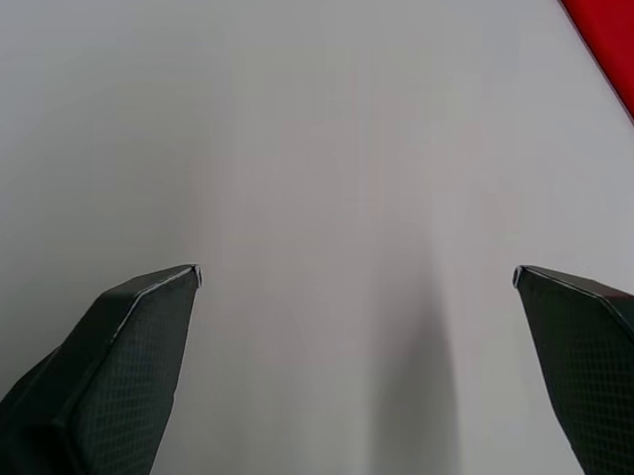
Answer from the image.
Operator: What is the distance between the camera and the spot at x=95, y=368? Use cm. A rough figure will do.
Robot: Roughly 6 centimetres.
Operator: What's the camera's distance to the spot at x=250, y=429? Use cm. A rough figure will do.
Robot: It's 9 centimetres away.
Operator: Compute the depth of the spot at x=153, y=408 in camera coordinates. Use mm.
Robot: Estimated at 74 millimetres.
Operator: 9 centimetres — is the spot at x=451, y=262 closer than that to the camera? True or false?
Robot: False.
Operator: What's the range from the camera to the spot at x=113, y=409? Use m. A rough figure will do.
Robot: 0.06 metres.
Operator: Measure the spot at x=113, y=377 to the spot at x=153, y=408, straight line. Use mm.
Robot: About 15 millimetres, straight-line.
